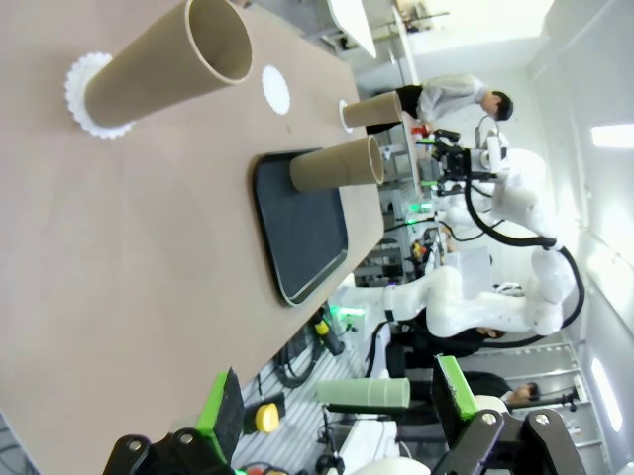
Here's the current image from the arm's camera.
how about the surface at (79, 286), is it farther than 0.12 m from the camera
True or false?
True.

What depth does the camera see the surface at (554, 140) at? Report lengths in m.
3.948 m.

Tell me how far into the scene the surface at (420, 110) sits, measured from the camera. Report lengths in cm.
237.8 cm.

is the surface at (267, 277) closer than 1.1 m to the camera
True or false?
True.

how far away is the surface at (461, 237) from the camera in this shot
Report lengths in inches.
95.8 in.

